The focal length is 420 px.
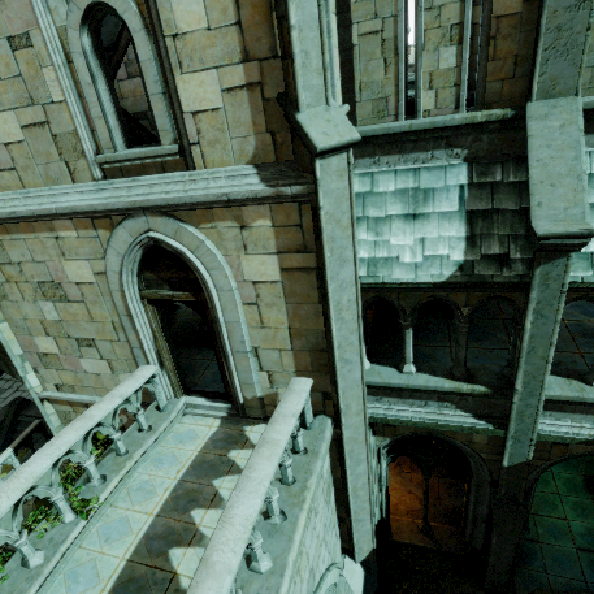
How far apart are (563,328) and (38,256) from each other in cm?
1220

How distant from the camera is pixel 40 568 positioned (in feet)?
17.2

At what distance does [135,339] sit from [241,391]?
7.60 ft

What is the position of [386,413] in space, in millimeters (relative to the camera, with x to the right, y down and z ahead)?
(1874, 2509, 9073)

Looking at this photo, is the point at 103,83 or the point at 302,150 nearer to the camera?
the point at 302,150

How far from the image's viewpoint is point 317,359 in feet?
23.6

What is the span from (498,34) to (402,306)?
14.8 feet

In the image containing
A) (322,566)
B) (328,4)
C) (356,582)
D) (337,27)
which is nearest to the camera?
(328,4)

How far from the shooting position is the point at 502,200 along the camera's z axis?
23.8 feet

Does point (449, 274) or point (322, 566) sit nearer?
point (449, 274)

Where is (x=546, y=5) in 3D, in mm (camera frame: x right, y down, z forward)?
(3469, -4085, 6232)

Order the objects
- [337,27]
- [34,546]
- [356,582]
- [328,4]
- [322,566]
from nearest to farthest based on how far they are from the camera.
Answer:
[34,546] → [328,4] → [337,27] → [322,566] → [356,582]

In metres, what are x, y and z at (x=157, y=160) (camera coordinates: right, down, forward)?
(-2.15, -2.09, 6.22)

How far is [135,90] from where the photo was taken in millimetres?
11617

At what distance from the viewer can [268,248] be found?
20.8 ft

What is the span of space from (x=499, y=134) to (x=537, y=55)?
1.18 m

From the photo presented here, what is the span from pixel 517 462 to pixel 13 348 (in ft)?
36.6

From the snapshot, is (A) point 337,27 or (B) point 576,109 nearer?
(B) point 576,109

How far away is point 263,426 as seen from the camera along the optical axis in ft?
26.5

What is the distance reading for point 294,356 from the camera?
7.29 metres

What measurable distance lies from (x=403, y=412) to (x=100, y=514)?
6.06 metres

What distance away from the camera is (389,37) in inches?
275

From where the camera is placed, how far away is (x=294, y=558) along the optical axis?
5200 millimetres
